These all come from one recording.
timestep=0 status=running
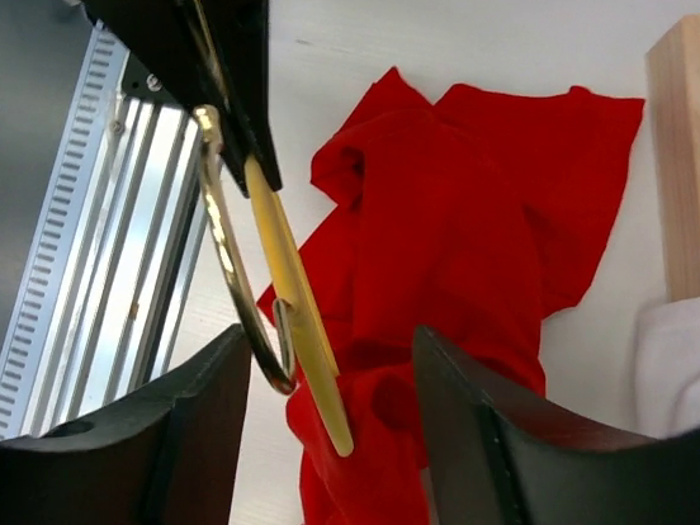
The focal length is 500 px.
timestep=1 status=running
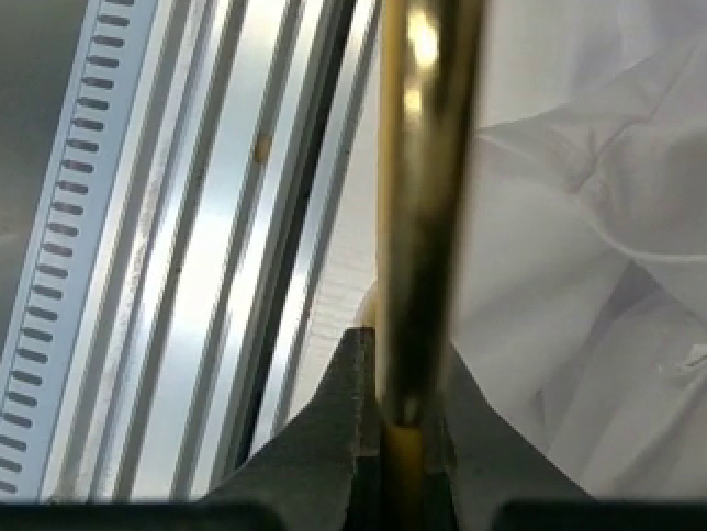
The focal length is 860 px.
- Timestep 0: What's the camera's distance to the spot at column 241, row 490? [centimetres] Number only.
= 40.4
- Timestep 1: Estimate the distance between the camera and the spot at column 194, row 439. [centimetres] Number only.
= 41.9
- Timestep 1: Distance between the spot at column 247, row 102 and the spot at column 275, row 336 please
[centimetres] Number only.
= 11.4
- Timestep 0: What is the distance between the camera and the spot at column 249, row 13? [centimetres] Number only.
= 13.9
